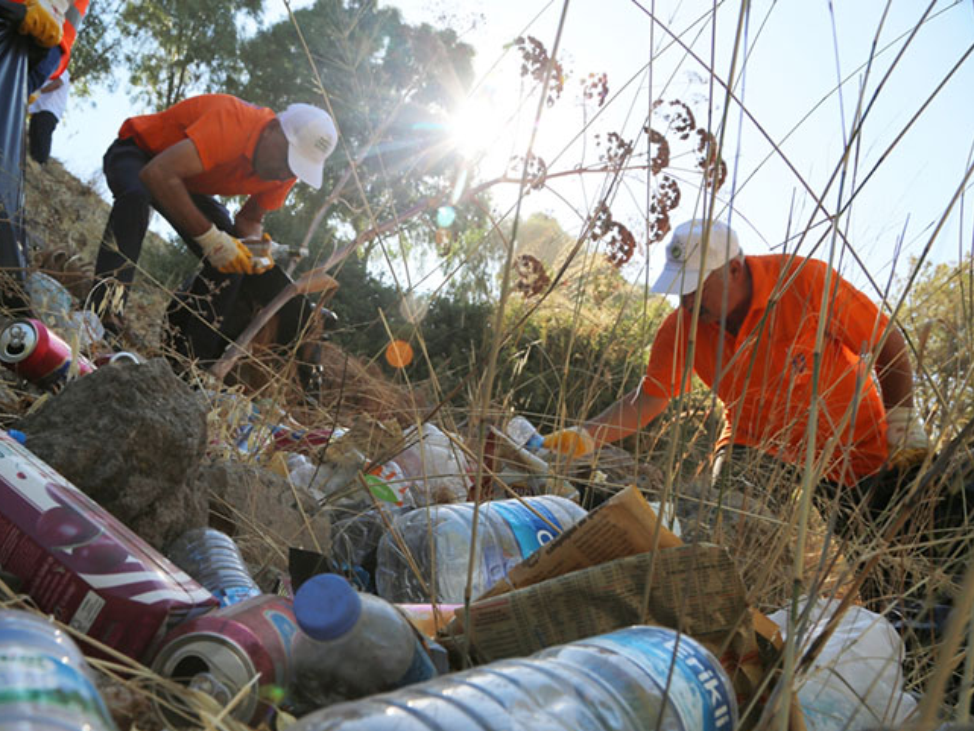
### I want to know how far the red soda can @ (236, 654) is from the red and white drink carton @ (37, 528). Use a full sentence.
The Euclidean distance from the red soda can @ (236, 654) to the red and white drink carton @ (37, 528) measures 13.9cm.

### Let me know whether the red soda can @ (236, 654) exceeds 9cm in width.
No.

